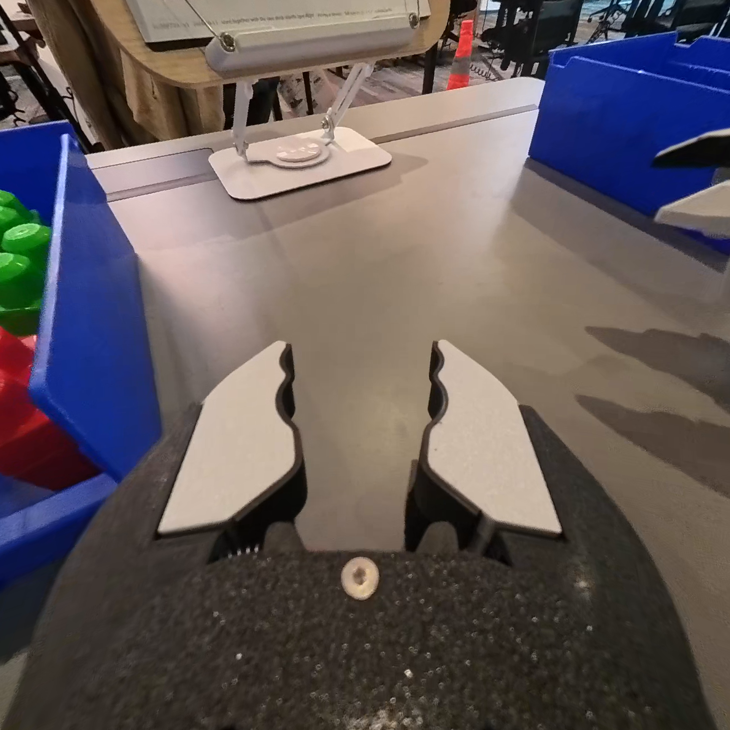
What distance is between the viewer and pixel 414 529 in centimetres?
15.6

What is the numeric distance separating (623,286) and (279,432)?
31.5cm

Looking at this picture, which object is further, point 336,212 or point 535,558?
point 336,212

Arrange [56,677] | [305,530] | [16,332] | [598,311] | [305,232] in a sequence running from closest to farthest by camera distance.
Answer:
[56,677]
[305,530]
[16,332]
[598,311]
[305,232]

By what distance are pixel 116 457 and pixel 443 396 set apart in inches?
4.96

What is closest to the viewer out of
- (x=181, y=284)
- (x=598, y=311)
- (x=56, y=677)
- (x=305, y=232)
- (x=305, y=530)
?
(x=56, y=677)

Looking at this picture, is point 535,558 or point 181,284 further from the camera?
point 181,284

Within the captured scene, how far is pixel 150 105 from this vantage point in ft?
3.44

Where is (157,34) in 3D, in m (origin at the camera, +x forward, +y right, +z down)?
(0.235, -0.159, -0.254)

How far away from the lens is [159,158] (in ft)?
1.47

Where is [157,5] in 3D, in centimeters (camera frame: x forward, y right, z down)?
(23.1, -15.6, -27.0)

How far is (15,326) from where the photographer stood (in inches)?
6.98

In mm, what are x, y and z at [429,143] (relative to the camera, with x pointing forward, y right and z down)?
(461, 96, -334)

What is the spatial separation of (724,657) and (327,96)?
12.625 ft

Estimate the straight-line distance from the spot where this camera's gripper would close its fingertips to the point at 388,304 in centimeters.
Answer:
12.1

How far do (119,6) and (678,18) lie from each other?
150.72 inches

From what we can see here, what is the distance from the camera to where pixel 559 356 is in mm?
219

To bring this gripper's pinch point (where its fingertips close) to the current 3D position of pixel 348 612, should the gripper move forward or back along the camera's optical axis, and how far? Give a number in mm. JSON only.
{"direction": "back", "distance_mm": 98}

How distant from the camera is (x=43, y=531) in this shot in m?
0.11

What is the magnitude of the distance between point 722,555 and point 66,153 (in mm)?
430

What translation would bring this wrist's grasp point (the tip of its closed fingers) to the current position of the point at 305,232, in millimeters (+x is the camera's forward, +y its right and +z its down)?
(179, -61, -131)

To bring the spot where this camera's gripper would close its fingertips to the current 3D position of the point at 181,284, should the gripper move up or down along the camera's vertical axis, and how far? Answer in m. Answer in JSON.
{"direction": "up", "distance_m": 0.063}

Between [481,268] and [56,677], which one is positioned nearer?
[56,677]

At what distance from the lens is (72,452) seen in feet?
0.48

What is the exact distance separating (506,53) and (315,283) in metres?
3.24

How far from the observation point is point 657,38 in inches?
15.02

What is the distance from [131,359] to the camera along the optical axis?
0.18 m
